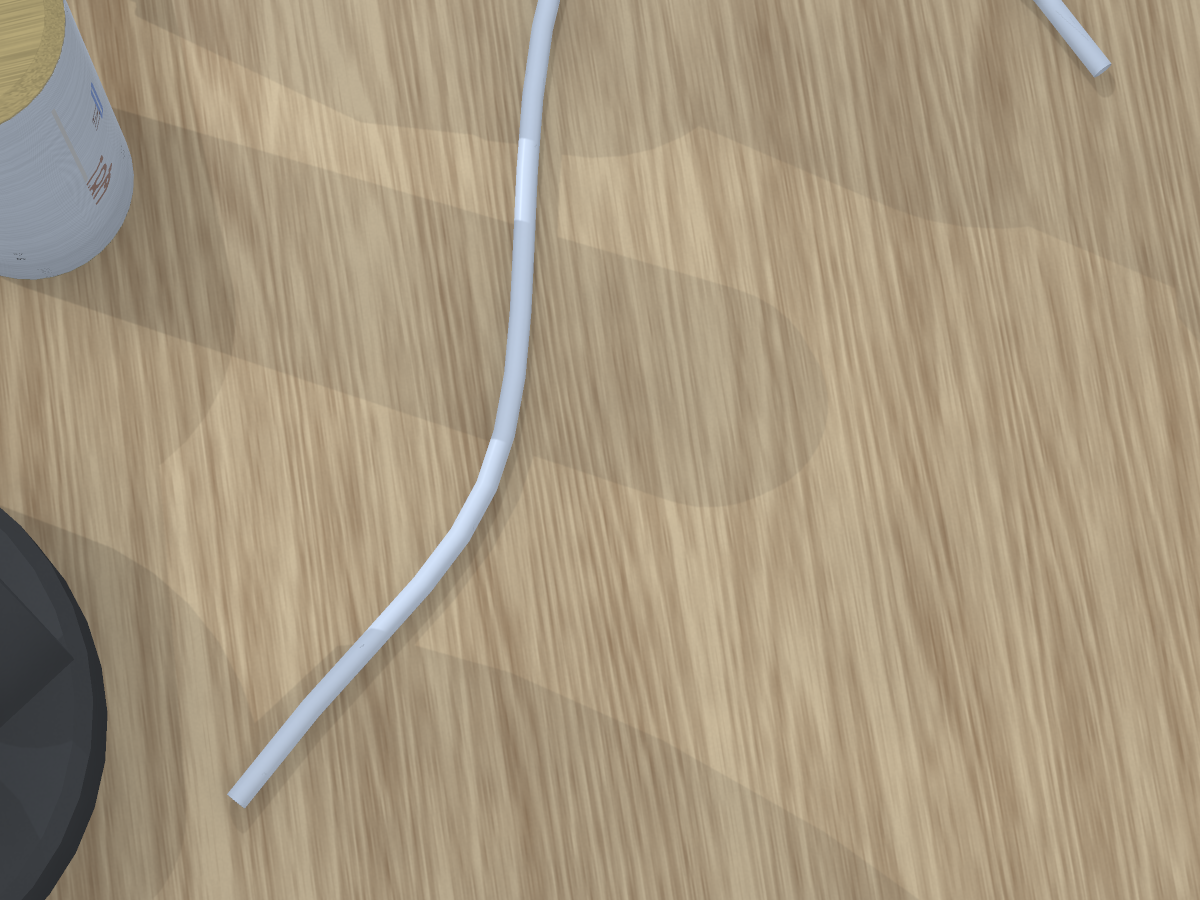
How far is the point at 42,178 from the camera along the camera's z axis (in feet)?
2.557

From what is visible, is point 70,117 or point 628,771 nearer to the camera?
point 70,117

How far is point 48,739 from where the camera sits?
0.800 meters

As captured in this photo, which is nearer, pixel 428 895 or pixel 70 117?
pixel 70 117

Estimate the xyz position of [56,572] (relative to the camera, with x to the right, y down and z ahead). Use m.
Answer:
(-0.136, 0.031, 0.818)

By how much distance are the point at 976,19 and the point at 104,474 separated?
261 millimetres

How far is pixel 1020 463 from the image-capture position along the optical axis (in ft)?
2.800

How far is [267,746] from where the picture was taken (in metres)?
0.831

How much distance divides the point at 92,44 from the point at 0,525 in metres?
0.141

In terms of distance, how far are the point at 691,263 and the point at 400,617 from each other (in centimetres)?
12.1

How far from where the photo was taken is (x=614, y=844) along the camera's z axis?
83.2 cm

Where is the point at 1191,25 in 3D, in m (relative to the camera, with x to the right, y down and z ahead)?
(0.158, -0.114, 0.878)

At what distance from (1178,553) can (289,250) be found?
24.5 cm

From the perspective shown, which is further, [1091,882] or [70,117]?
[1091,882]

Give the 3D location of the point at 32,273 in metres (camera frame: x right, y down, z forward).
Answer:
(-0.147, -0.046, 0.848)

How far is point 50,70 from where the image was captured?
73.5 centimetres

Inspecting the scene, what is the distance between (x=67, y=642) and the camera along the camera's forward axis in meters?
0.805

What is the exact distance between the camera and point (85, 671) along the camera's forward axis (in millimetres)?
806

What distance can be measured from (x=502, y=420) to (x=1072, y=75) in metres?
0.179

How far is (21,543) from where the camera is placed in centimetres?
81.1
